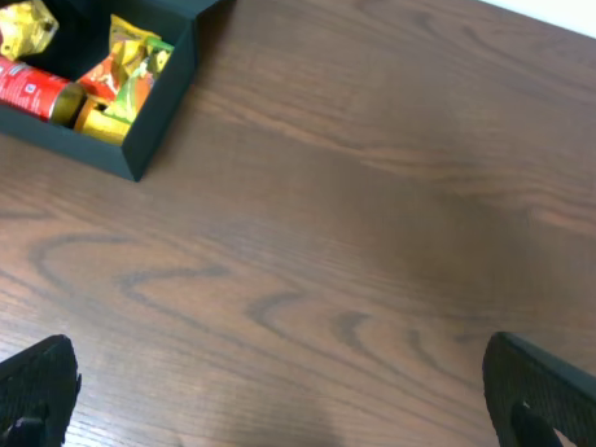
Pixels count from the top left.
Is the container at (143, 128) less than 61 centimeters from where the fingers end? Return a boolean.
True
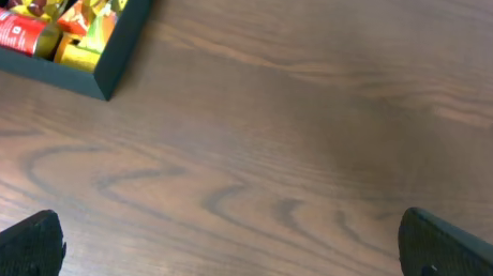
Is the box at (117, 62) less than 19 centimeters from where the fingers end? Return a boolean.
False
